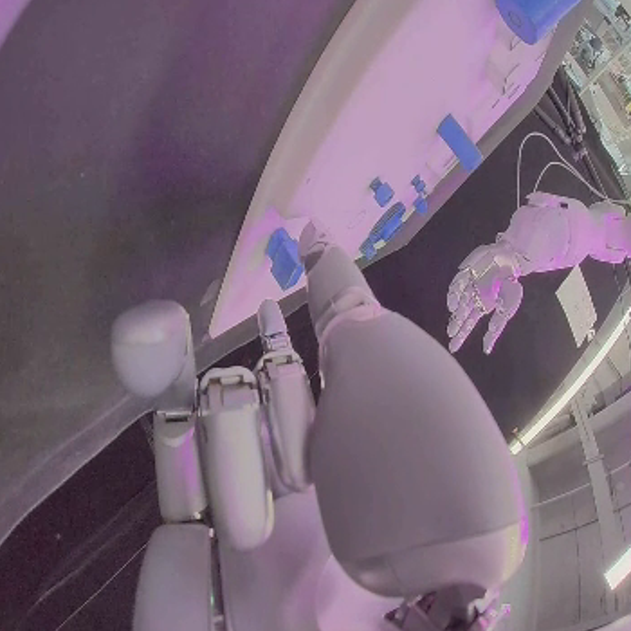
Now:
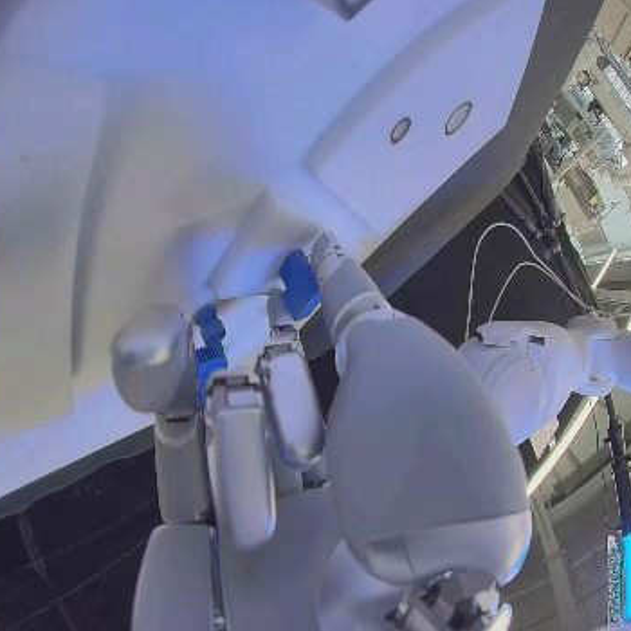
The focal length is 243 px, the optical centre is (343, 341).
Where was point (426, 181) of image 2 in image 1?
[494, 117]
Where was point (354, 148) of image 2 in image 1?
[479, 113]
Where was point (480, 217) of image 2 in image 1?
[519, 128]
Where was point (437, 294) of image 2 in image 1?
[488, 192]
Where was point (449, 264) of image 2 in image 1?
[496, 167]
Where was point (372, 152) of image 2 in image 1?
[483, 113]
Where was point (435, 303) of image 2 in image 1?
[487, 199]
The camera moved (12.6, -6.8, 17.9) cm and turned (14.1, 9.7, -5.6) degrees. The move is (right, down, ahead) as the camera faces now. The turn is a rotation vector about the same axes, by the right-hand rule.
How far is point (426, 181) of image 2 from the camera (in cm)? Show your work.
In image 1: (494, 117)
Lens distortion: too large to triangulate
Estimated depth ≈ 16.7 cm
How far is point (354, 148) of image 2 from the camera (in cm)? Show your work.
In image 1: (479, 113)
Lens distortion: too large to triangulate
Estimated depth ≈ 9.2 cm
